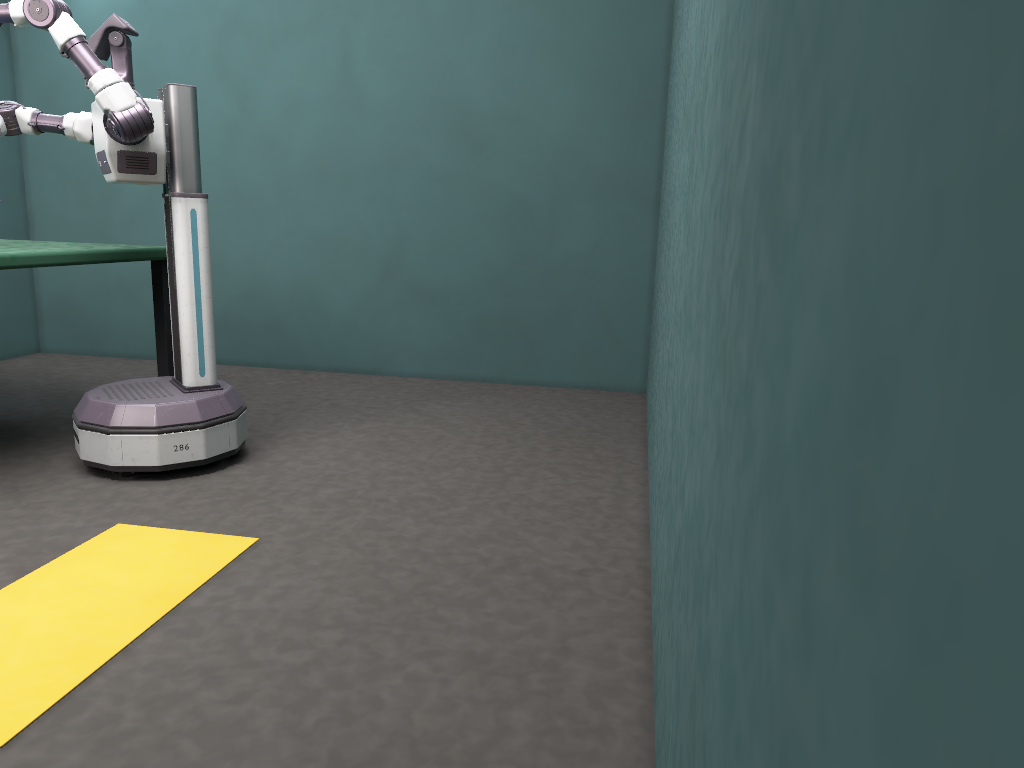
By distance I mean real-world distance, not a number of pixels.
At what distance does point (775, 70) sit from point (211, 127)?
13.904 feet

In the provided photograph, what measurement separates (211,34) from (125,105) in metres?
2.16

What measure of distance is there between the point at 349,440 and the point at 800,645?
2767mm

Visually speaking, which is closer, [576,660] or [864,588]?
[864,588]

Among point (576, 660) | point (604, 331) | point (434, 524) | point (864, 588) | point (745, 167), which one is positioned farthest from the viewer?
point (604, 331)

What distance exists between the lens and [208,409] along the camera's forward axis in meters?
2.53

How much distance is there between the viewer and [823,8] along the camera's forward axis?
14.44 inches

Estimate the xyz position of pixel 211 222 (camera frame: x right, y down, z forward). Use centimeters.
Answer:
(-168.6, -90.6, 424.4)

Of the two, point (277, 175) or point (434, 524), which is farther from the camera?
point (277, 175)

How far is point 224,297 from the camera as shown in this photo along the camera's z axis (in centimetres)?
432.0

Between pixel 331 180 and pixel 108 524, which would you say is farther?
pixel 331 180

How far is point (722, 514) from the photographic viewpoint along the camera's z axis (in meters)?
0.61

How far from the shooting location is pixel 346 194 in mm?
4083

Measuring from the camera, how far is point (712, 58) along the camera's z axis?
104.3 centimetres

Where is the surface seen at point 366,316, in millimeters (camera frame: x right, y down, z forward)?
(-808, -375, 4201)

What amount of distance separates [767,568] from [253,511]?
2050mm

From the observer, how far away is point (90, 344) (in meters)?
4.52

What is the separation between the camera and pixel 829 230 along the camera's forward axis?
0.33m

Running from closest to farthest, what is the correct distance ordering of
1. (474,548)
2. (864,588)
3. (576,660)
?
1. (864,588)
2. (576,660)
3. (474,548)

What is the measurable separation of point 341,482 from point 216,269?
2324mm

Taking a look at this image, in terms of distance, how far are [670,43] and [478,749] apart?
340.7 centimetres

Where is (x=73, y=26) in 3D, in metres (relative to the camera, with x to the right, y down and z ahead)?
(-1.260, -1.027, 2.173)

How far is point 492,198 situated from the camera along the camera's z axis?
3957mm
